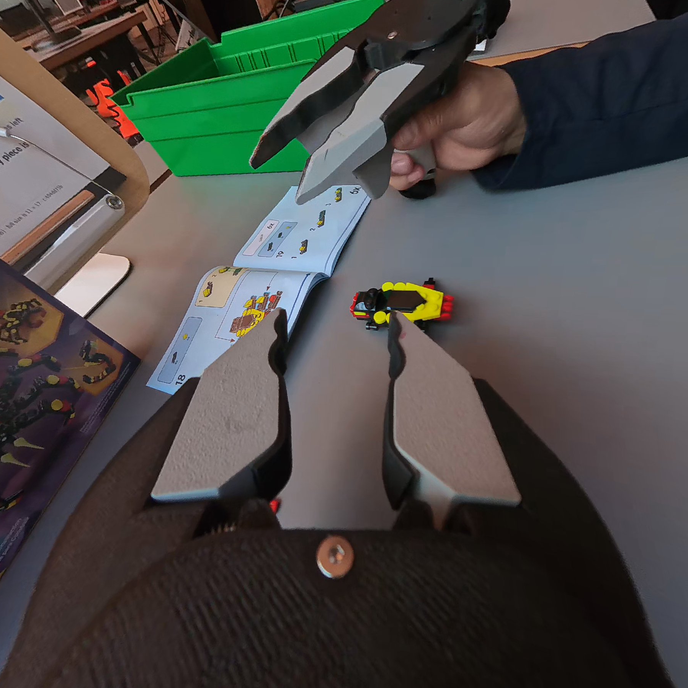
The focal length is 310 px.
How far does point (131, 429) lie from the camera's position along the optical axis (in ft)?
0.694

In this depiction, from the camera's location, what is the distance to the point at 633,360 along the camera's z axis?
0.169 meters

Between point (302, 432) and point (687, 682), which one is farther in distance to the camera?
point (302, 432)

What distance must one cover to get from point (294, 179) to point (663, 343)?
0.358 metres

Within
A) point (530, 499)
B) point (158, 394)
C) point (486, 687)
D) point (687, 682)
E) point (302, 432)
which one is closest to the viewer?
point (486, 687)

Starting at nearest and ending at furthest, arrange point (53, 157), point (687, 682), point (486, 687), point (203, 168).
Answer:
point (486, 687)
point (687, 682)
point (53, 157)
point (203, 168)

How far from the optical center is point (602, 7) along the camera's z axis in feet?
1.295

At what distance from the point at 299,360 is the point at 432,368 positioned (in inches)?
5.19

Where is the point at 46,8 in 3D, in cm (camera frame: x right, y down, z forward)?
(-397.4, -447.4, 398.5)

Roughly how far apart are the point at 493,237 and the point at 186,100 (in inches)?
13.79

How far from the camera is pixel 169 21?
13.954 feet

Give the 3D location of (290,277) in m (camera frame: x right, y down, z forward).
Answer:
(-0.041, -0.051, 0.234)

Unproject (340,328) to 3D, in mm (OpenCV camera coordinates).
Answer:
(-3, -12, 223)

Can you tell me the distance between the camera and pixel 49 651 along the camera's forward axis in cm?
4.3

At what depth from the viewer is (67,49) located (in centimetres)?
129.4

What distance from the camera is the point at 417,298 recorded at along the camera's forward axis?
0.193m

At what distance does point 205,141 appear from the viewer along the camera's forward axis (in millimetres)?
371

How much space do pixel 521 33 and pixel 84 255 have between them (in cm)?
57.3

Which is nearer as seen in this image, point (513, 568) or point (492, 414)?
point (513, 568)

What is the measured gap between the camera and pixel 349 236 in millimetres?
274

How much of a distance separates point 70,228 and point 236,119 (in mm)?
208

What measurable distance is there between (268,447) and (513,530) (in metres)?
0.052

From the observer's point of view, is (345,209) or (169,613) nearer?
(169,613)
